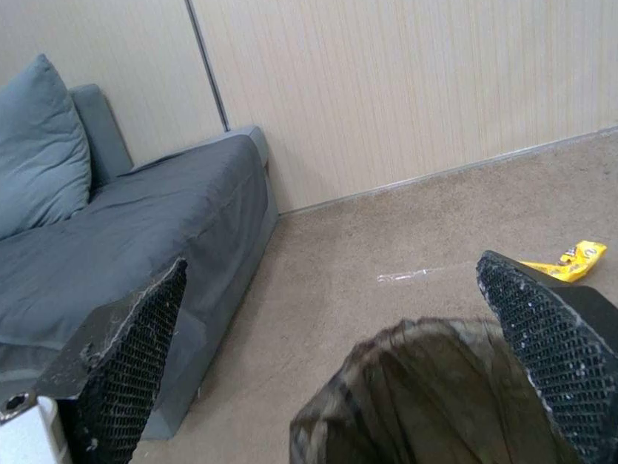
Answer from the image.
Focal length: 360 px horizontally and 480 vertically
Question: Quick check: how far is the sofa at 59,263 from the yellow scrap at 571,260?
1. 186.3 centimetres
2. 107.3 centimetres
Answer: 2

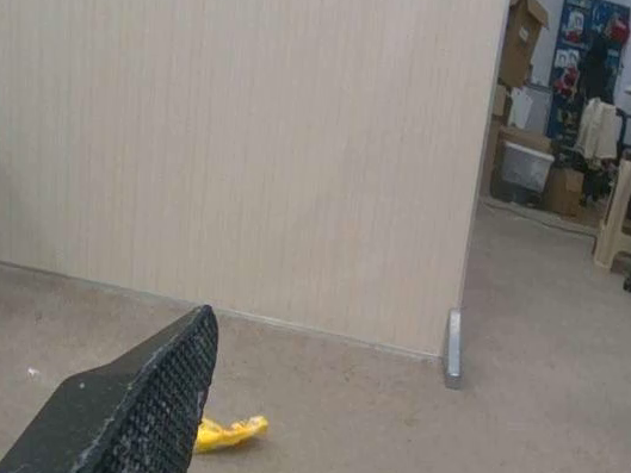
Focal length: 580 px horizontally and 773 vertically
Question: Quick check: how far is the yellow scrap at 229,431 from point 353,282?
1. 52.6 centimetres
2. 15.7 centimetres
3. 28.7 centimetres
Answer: 1

